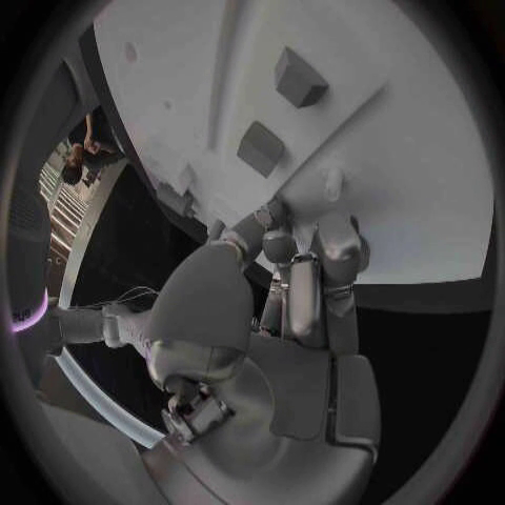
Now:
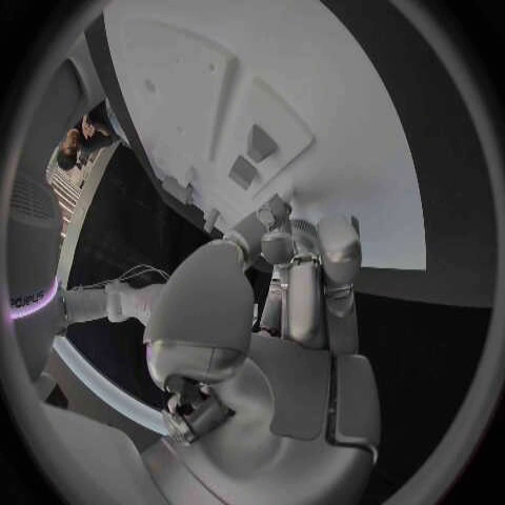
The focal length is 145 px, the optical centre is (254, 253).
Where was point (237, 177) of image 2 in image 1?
[253, 153]
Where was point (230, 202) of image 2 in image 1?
[239, 209]
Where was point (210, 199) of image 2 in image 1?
[214, 209]
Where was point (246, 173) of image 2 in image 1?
[268, 147]
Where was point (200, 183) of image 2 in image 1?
[199, 187]
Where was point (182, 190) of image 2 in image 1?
[179, 200]
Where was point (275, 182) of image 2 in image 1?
[309, 169]
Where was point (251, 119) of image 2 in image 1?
[280, 42]
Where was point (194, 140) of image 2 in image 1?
[186, 118]
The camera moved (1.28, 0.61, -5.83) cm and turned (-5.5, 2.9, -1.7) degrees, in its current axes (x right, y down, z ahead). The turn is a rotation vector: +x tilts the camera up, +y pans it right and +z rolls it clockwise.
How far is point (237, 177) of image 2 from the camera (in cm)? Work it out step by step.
Match in image 1: (253, 153)
Lens distortion: too large to triangulate
Depth by eye ≈ 12.1 cm
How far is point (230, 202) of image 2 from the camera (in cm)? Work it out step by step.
Match in image 1: (239, 209)
Lens distortion: too large to triangulate
Depth by eye ≈ 22.2 cm
